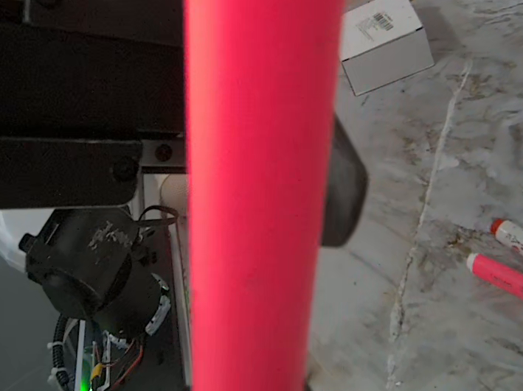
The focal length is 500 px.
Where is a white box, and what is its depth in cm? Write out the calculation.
Position in the image: (383, 34)
Edge pixels: (364, 4), (396, 80)
Span in the image = sqrt((396 - 364)^2 + (80 - 4)^2) = 82 px
True span ≈ 9.6 cm
Depth = focal length * true span / span in the image = 500 * 9.6 / 82 = 58.5 cm
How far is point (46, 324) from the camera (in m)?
0.551
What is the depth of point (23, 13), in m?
0.127
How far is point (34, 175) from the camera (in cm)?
13.6
